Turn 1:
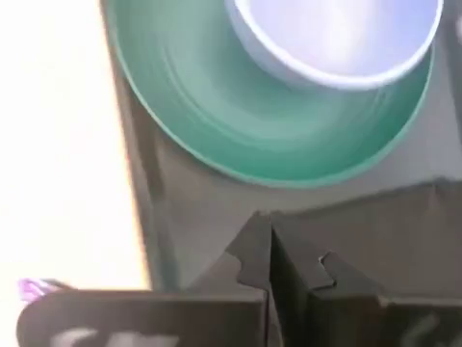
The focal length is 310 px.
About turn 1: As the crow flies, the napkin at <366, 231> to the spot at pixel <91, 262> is 22 cm.
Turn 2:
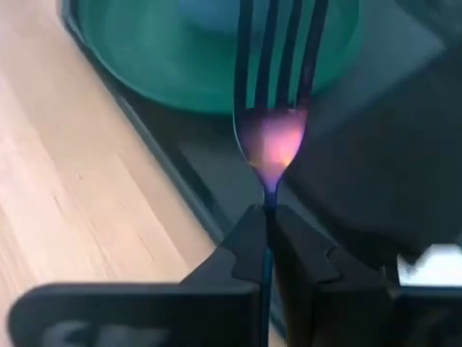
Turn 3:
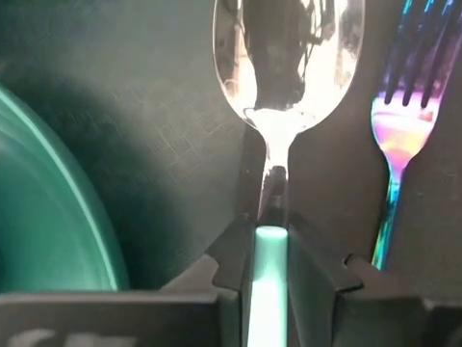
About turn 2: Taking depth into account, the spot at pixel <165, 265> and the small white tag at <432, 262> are 18 cm apart.
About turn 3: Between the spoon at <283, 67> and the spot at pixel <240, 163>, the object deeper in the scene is the spot at pixel <240, 163>.
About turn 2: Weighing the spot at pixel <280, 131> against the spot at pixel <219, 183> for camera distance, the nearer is the spot at pixel <280, 131>.
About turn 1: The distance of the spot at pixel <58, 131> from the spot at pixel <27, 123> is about 2 cm.
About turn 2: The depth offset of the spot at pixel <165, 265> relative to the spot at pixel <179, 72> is -7 cm.
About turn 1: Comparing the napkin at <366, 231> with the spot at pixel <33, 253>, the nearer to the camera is the spot at pixel <33, 253>.
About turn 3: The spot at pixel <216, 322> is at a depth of 4 cm.
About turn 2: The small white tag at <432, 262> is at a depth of 20 cm.
